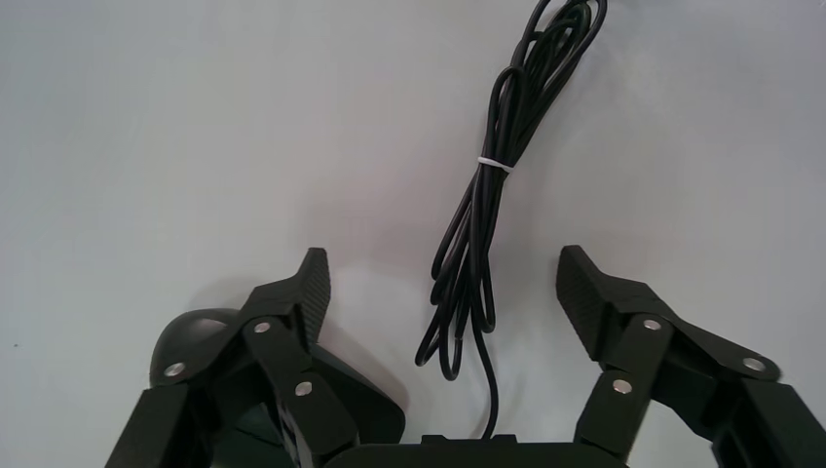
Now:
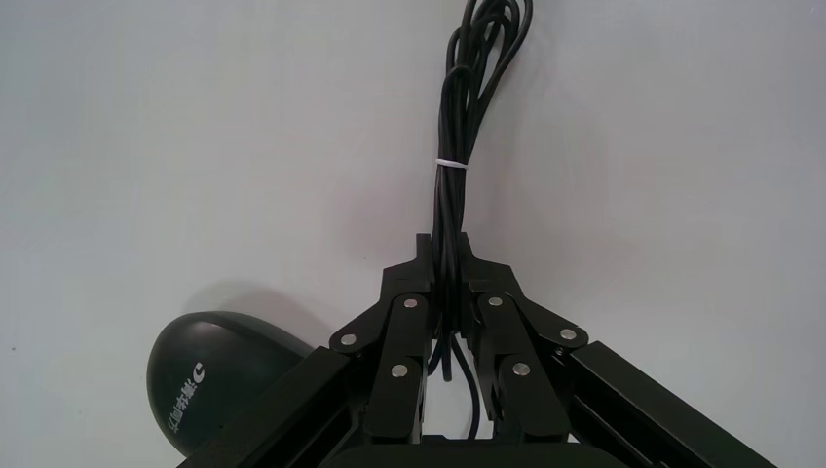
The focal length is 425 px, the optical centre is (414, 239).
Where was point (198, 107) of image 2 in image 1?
[204, 106]
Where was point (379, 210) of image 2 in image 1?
[385, 209]
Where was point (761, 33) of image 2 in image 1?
[770, 33]
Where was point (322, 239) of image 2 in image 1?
[328, 238]
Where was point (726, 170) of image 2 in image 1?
[734, 170]
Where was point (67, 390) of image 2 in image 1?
[72, 388]
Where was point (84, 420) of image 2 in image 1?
[89, 418]
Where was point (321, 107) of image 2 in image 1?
[328, 106]
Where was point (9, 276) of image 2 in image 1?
[15, 274]
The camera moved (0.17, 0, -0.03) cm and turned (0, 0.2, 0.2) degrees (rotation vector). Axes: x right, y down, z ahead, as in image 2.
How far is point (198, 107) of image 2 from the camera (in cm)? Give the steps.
In image 1: (204, 106)
Lens distortion: small
Without the rotation = (204, 106) rotated by (0, -0.2, -0.2) degrees = (202, 107)
Parallax in x = 202 - 198 = 4 px, too small to triangulate
Depth by eye ~ 18.9 cm
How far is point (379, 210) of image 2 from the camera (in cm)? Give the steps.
In image 1: (385, 209)
Lens distortion: small
Without the rotation = (385, 209) rotated by (0, -0.2, -0.2) degrees = (383, 209)
Parallax in x = 383 - 379 = 4 px, too small to triangulate
Depth by eye ~ 17.7 cm
